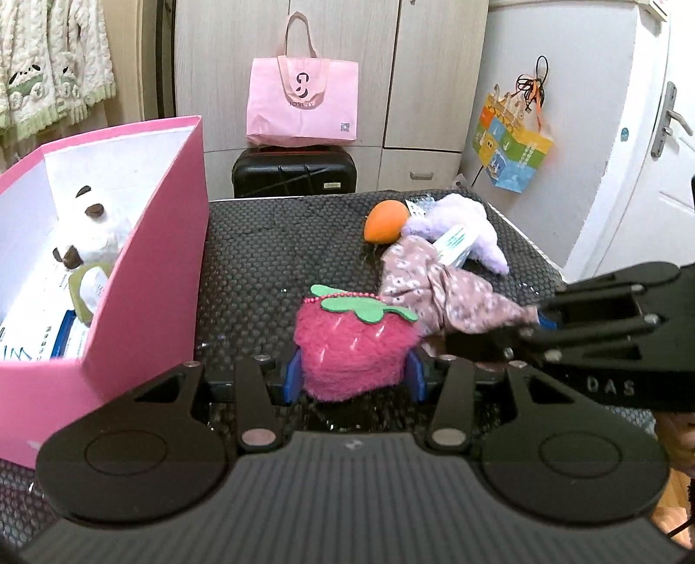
Query: Which one is more distant from the lens: the pink box located at x=148, y=260 or the black dotted mat located at x=278, y=260?
A: the black dotted mat
B: the pink box
Result: A
Query: the depth at the white plush toy located at x=94, y=234?
A: 0.097 metres
B: 0.195 metres
Result: B
Query: Okay, the point at x=88, y=169 versus the fuzzy pink strawberry plush located at x=351, y=347: which one's closer to the camera?
A: the fuzzy pink strawberry plush located at x=351, y=347
B: the point at x=88, y=169
Result: A
Query: Is the point at x=512, y=125 in front of the point at x=95, y=404, as seen from the camera?
A: No
B: Yes
Result: A
Query: The point at x=411, y=199 — depth?
A: 0.248 metres
B: 0.385 metres
C: 0.930 metres
D: 0.598 metres
Result: B
Query: I want to know how far the point at x=510, y=117 is from the camera.
A: 0.384 metres
B: 0.103 metres
C: 0.199 metres
D: 0.740 metres
Result: D
Query: Estimate how far the fuzzy pink strawberry plush located at x=351, y=347 lies from the white plush toy located at x=94, y=234 in the physical scene.
A: 0.056 metres
B: 0.088 metres
C: 0.139 metres
D: 0.220 metres
Result: D
Query: Along the viewing direction, how far away is the point at x=199, y=328?
A: 0.114 metres
B: 0.207 metres
C: 0.376 metres
Result: B
